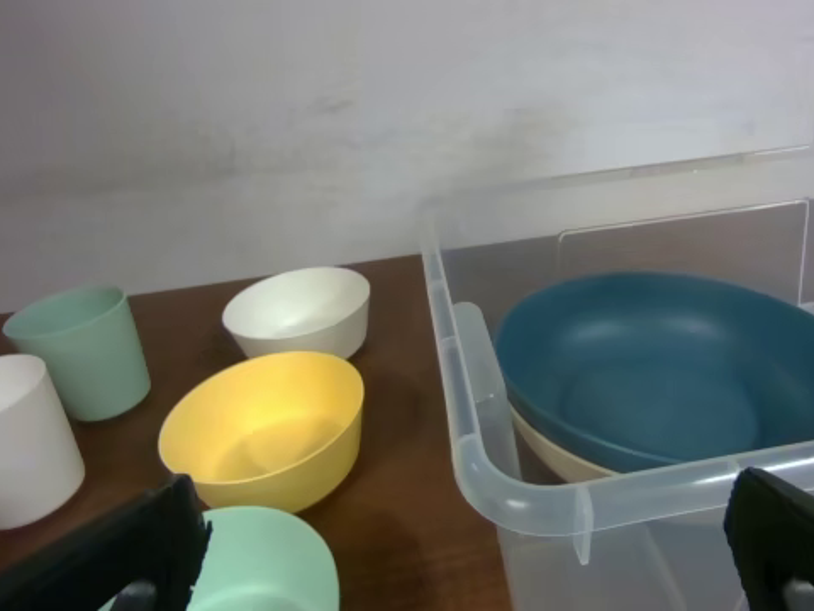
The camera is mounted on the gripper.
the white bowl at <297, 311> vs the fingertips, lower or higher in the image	higher
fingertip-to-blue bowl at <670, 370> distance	29.7 cm
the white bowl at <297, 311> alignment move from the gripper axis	15.8 cm to the left, 15.1 cm down
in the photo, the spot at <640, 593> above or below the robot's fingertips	below
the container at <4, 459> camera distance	30.4 cm
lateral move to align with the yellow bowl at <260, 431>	14.4 cm to the left
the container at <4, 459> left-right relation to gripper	left
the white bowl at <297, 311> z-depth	49.9 cm
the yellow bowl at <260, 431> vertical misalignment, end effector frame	16.8 cm down
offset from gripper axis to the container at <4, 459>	26.1 cm to the left, 13.8 cm down
